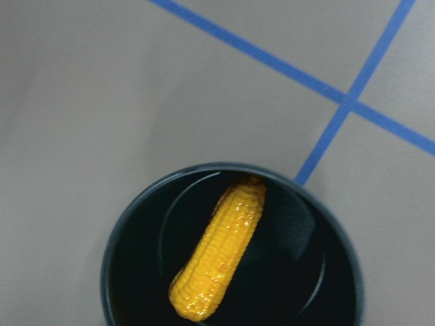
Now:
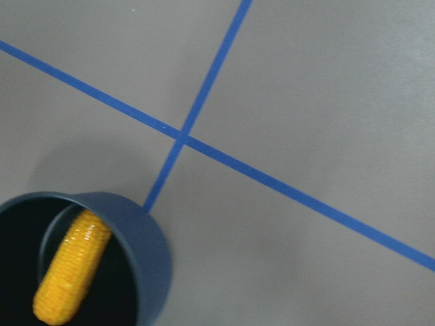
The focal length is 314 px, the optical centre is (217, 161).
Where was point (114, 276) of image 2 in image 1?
[255, 263]
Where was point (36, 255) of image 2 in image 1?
[158, 237]
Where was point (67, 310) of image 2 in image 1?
[216, 304]
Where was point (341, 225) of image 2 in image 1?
out of view
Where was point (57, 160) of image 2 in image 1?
[181, 124]
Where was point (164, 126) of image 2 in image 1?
[326, 88]
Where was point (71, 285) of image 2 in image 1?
[223, 276]
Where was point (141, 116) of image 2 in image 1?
[295, 74]
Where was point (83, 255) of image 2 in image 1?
[237, 241]
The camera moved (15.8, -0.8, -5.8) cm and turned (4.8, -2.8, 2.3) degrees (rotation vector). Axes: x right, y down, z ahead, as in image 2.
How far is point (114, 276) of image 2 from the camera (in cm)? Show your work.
Match in image 1: (255, 263)
Lens distortion: small
With the camera's turn undone = (255, 263) rotated by (-4.8, 2.8, -2.3) degrees = (277, 292)
Disparity in x = 277 − 114 = 163 px
Pixels from centre = 277 − 217 = 60 px
Depth = (focal length × move right − pixels from centre × move ahead) / disparity = (314 × 15.8 − 60 × (-5.8)) / 163 = (4961.2 − (-348)) / 163 = 5309.2 / 163 = 32.6 cm
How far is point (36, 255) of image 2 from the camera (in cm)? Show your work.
Match in image 1: (158, 237)
Lens distortion: small
With the camera's turn undone = (158, 237) rotated by (-4.8, 2.8, -2.3) degrees = (176, 267)
Disparity in x = 176 − 36 = 140 px
Pixels from centre = 176 − 217 = -41 px
Depth = (focal length × move right − pixels from centre × move ahead) / disparity = (314 × 15.8 − (-41) × (-5.8)) / 140 = (4961.2 − 237.8) / 140 = 4723.4 / 140 = 33.7 cm
